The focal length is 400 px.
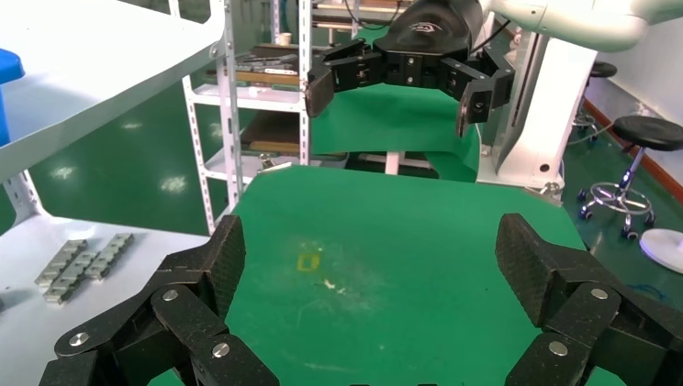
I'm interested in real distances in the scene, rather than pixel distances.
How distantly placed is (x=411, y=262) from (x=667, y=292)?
190.6cm

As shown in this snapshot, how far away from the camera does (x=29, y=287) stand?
657mm

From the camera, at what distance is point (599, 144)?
3.143 meters

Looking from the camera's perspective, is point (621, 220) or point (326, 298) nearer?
point (326, 298)

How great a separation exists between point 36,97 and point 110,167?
2289mm

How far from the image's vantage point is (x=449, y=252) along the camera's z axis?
0.623 metres

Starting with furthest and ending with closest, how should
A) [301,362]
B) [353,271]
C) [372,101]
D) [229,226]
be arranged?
[372,101]
[353,271]
[301,362]
[229,226]

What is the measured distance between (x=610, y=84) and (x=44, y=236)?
3928 millimetres

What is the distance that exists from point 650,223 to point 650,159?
32.05 inches

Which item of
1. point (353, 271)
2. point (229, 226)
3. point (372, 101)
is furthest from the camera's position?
point (372, 101)

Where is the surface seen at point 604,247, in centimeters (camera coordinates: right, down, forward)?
(138.8, 28.6, 208.6)

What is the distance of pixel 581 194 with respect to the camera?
2440 millimetres

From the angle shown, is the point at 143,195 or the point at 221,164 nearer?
the point at 221,164

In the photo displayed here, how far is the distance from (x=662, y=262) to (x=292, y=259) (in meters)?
2.174

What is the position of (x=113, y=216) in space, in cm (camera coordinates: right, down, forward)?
(-116.0, 12.2, 201.9)

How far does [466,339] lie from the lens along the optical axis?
0.488 metres

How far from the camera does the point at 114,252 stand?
0.728 meters

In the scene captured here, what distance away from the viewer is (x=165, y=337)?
0.324 feet

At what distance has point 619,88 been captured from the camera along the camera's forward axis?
10.486 feet

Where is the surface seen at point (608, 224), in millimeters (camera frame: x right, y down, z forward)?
(1520, 178, 2255)

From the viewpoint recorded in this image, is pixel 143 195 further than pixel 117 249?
Yes

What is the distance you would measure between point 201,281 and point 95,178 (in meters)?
2.580

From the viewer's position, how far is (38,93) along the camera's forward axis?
15.59 inches
